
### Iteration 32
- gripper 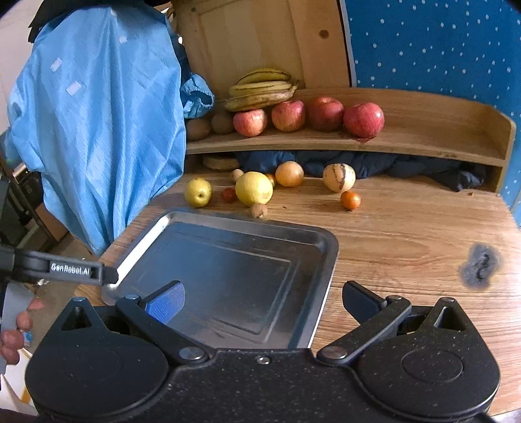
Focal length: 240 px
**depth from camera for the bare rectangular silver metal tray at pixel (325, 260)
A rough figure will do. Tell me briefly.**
Estimated at 274 millimetres.

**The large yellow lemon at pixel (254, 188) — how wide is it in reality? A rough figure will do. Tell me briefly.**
roughly 61 millimetres


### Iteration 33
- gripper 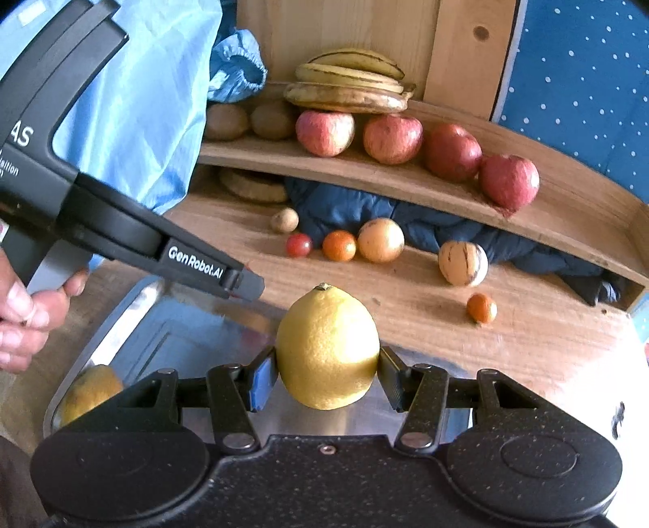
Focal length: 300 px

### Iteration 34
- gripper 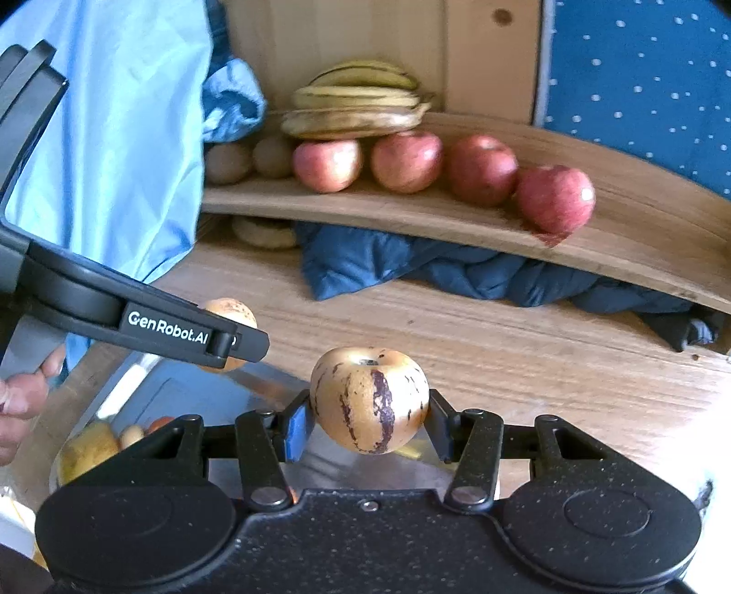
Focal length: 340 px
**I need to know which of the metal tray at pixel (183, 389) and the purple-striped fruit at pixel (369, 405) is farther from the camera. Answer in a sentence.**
The metal tray lies farther out.

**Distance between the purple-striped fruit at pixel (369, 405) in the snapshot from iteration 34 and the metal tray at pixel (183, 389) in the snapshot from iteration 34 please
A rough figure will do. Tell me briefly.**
approx 202 millimetres

